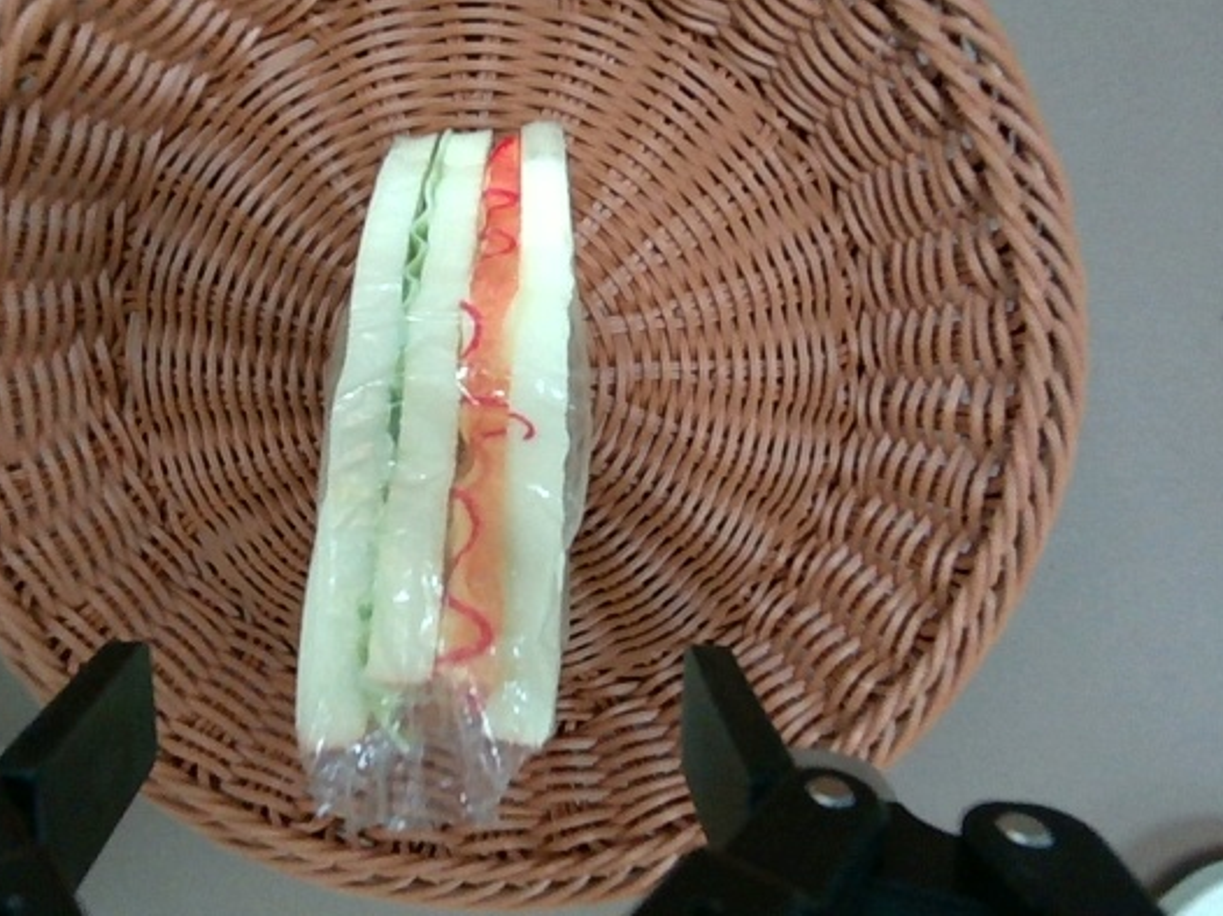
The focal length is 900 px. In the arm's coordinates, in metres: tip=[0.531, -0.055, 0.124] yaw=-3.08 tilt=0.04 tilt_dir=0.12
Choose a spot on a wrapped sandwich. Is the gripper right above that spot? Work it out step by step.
Wrapped sandwich: at (445, 475)
Where the gripper would land: (425, 658)
Offset right in the image ~ 0.003 m
Offset up in the image ~ 0.029 m
Image right, in the arm's axes = (cos(yaw), sin(yaw)) = (cos(-3.08), sin(-3.08)) = (-0.998, -0.062)
Image up, in the arm's axes = (-sin(yaw), cos(yaw)) = (0.062, -0.998)
Move = offset right * image right + offset up * image up = 0.003 * (-0.998, -0.062) + 0.029 * (0.062, -0.998) = (-0.001, -0.029) m
Goal = tip + move = (0.531, -0.055) + (-0.001, -0.029) = (0.530, -0.084) m
Distance to move = sqrt((-0.001)**2 + (-0.029)**2) = 0.029 m
Lined up (within 0.02 m)? 0.029 >= 0.02, so no
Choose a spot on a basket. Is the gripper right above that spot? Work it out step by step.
Basket: at (859, 266)
Where the gripper would land: (425, 658)
Offset right in the image ~ 0.113 m
Offset up in the image ~ 0.063 m
Image right, in the arm's axes = (cos(yaw), sin(yaw)) = (cos(-3.08), sin(-3.08)) = (-0.998, -0.062)
Image up, in the arm's axes = (-sin(yaw), cos(yaw)) = (0.062, -0.998)
Move = offset right * image right + offset up * image up = 0.113 * (-0.998, -0.062) + 0.063 * (0.062, -0.998) = (-0.109, -0.070) m
Goal = tip + move = (0.531, -0.055) + (-0.109, -0.070) = (0.422, -0.125) m
Distance to move = sqrt((-0.109)**2 + (-0.070)**2) = 0.130 m
Lined up (within 0.02 m)? 0.130 >= 0.02, so no
